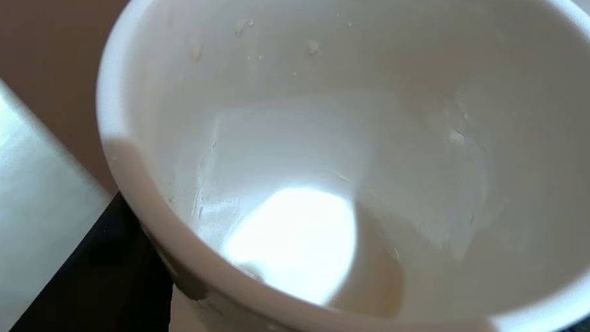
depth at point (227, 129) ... 5 inches
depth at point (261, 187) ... 6 inches
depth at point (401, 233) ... 6 inches
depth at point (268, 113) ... 5 inches
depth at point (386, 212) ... 6 inches
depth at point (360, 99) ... 5 inches
